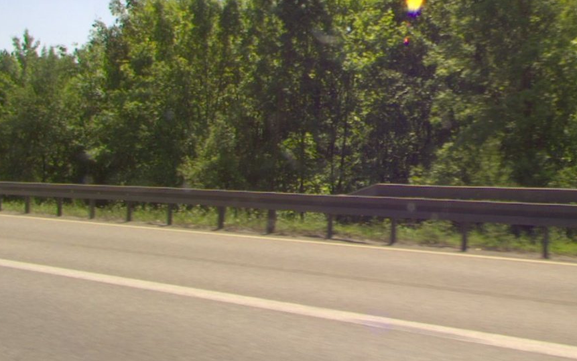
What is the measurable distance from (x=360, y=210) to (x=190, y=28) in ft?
55.8

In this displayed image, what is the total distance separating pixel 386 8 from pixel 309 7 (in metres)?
4.15

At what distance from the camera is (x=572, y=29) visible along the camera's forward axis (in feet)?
53.6

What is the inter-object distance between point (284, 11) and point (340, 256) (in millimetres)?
15167

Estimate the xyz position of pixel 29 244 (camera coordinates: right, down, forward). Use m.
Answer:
(-4.00, 0.95, 11.20)

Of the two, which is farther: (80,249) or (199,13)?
(199,13)

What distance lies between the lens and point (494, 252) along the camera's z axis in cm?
978

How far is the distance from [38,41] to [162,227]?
65.9 feet

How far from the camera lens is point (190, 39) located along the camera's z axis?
84.7 feet

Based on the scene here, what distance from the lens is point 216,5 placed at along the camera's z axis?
24409mm

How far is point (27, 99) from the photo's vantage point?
27.8m

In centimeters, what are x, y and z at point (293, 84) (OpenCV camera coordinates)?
(25, -374, 2693)

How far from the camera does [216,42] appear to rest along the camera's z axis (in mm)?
26070

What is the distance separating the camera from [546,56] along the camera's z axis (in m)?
15.2

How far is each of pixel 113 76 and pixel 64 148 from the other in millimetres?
4607

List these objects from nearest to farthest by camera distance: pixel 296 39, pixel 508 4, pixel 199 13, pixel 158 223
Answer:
pixel 508 4
pixel 158 223
pixel 296 39
pixel 199 13

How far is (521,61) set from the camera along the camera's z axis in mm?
13515

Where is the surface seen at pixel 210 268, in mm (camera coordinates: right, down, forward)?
(-960, 1061, 8694)

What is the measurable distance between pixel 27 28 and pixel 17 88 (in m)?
2.56

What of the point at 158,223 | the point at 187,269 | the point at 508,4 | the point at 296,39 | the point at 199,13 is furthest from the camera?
the point at 199,13

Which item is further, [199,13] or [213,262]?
[199,13]

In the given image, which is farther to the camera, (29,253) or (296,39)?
(296,39)

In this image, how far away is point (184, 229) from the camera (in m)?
13.0
